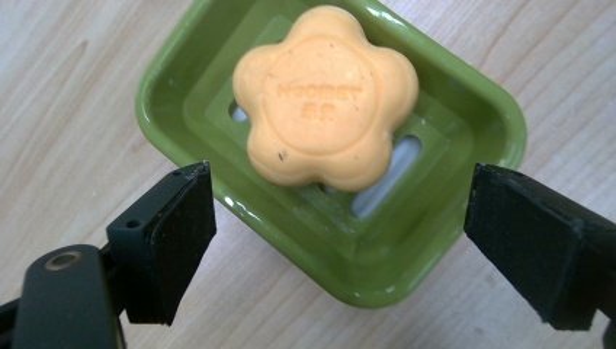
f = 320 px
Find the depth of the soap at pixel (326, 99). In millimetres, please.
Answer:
100 millimetres
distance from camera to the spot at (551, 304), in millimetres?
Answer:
66 millimetres
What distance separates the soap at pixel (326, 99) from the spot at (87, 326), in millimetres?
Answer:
81 millimetres
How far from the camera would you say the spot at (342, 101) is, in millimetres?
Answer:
100 millimetres
